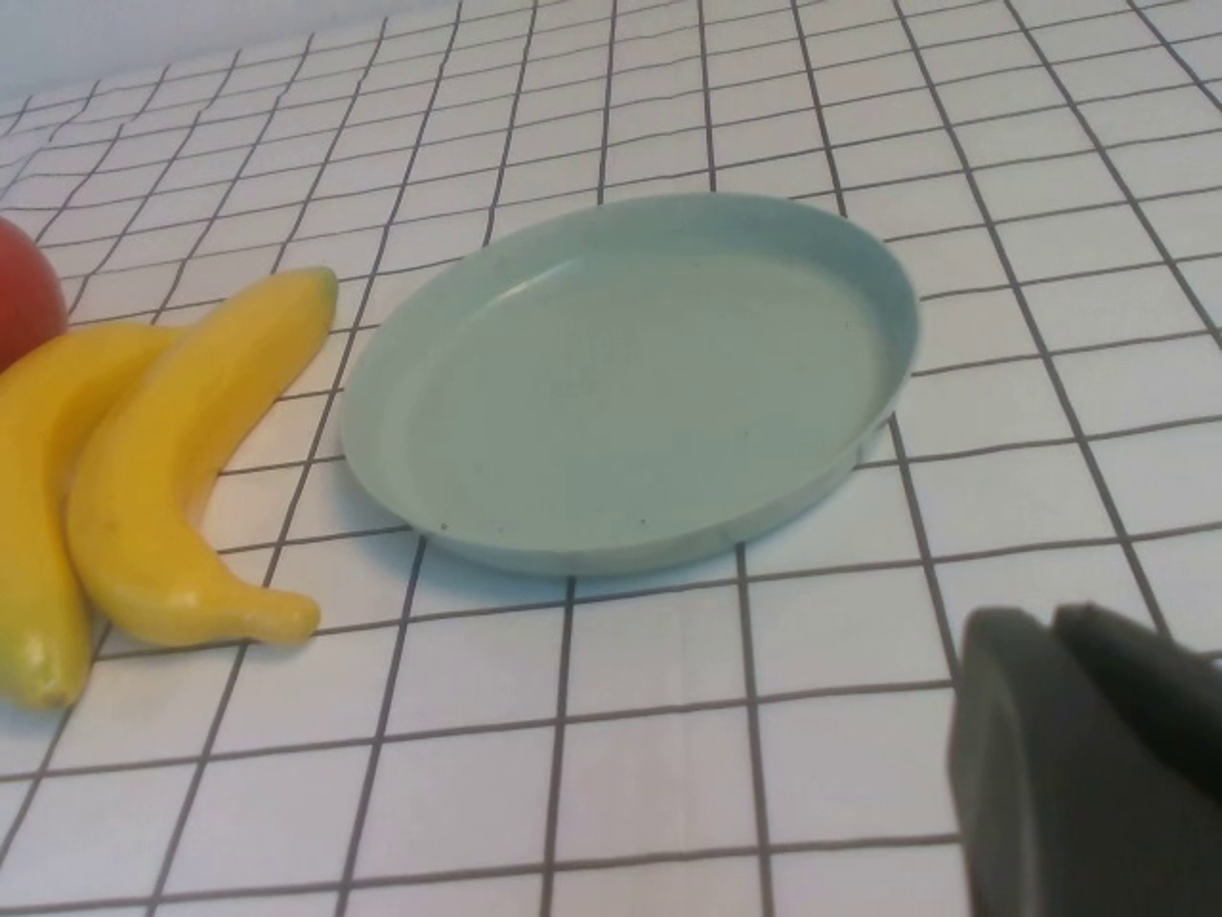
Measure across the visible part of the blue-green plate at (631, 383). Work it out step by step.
Real size ≈ 19.4 cm
Edges: (348, 458), (918, 315)
Apparent size = √((918 - 348)² + (458 - 315)²) = 588 px
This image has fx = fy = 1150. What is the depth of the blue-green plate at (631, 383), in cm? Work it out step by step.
Depth = focal length × real size / apparent size = 1150 × 19.4 / 588 = 37.9 cm
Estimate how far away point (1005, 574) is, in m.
0.312
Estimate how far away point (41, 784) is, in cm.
33.0
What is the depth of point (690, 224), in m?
0.466
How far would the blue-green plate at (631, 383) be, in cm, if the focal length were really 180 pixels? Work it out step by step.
Depth = focal length × real size / apparent size = 180 × 19.4 / 588 = 5.9 cm
